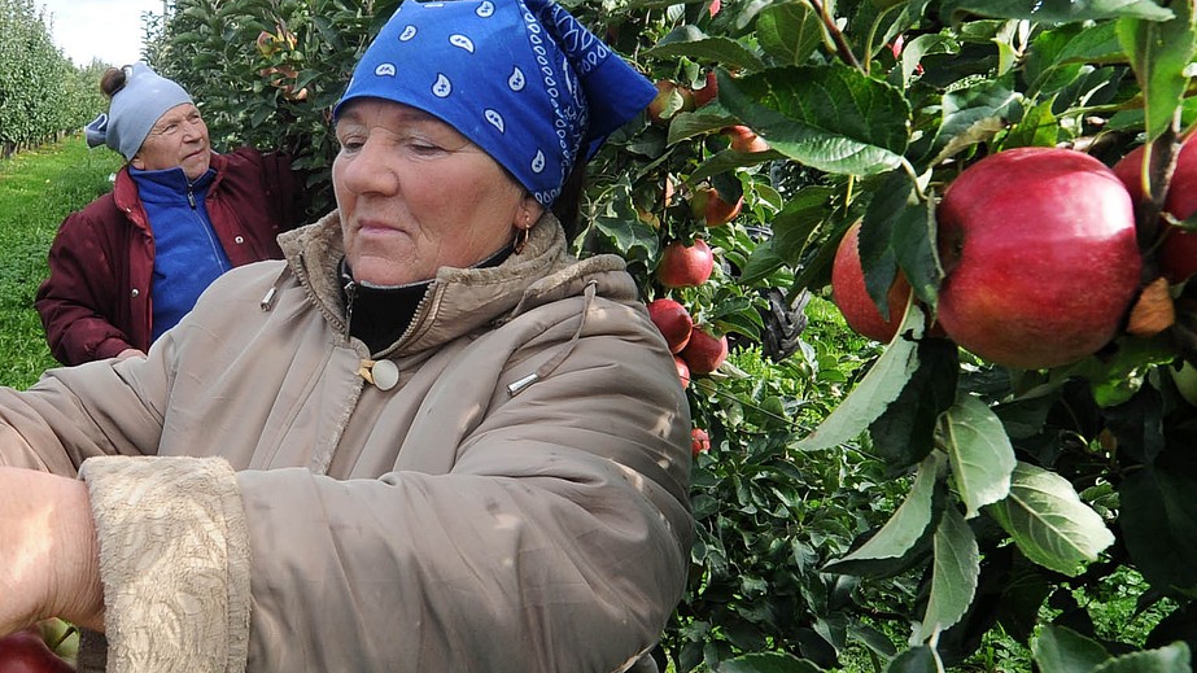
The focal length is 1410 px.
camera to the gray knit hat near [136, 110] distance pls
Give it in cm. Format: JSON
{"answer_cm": 273.3}

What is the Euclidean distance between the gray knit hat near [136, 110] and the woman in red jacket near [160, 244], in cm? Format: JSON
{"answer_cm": 27.5}

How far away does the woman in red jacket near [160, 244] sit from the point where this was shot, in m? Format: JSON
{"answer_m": 2.669}

